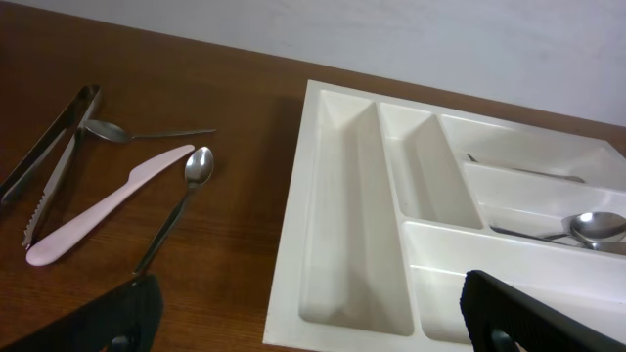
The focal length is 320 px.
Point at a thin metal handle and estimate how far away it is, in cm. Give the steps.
Location: (172, 219)
Opposite edges: (136, 274), (190, 192)
Apparent size = sqrt((190 - 136)**2 + (274 - 192)**2) = 98 px
Real size ~ 8.7 cm
Distance from the camera = focal length * real size / apparent size = 320 * 8.7 / 98 = 28.4 cm
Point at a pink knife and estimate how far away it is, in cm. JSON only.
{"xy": [60, 241], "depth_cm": 23.4}
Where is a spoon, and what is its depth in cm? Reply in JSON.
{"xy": [199, 167], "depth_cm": 30.7}
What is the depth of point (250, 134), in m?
0.39
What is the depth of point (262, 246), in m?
0.27
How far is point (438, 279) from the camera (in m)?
0.28
